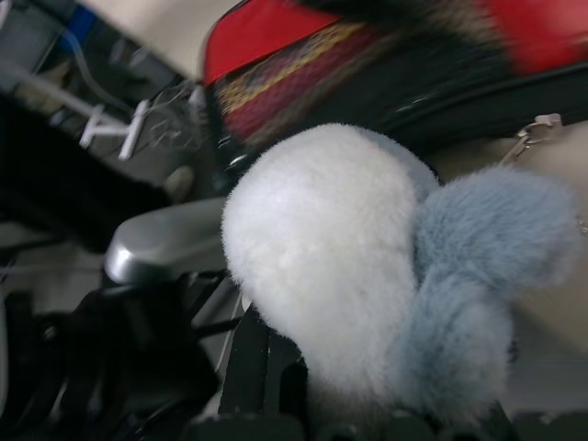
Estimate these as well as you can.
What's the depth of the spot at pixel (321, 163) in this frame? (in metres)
It's 0.063 m away.
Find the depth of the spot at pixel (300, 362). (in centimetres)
Approximately 6.3 cm.
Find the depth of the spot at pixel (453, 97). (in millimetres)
135 mm, roughly.
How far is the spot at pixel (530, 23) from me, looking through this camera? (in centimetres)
12.6 cm.
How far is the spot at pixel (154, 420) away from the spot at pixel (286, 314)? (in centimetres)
Close to 11.6 cm.
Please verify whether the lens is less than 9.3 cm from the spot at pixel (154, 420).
No
